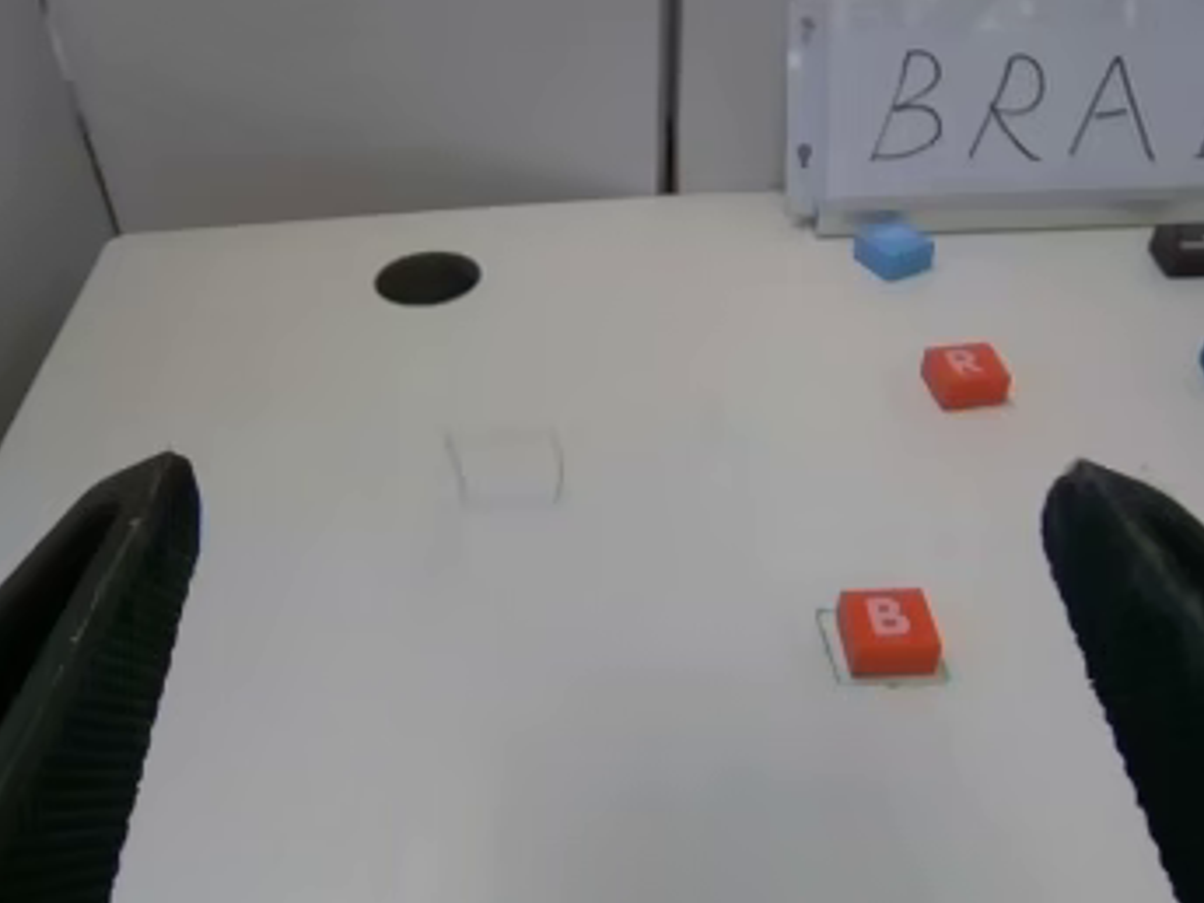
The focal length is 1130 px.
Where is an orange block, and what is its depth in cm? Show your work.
Position in the image: (890, 642)
Endpoints: (842, 637), (936, 629)
Span in pixels = sqrt((936 - 842)^2 + (637 - 629)^2) = 94 px
Real span ≈ 3.3 cm
Distance = focal length * real span / span in pixels = 1130 * 3.3 / 94 = 39.7 cm
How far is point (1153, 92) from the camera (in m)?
0.610
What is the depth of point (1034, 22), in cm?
60.4
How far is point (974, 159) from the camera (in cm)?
62.2
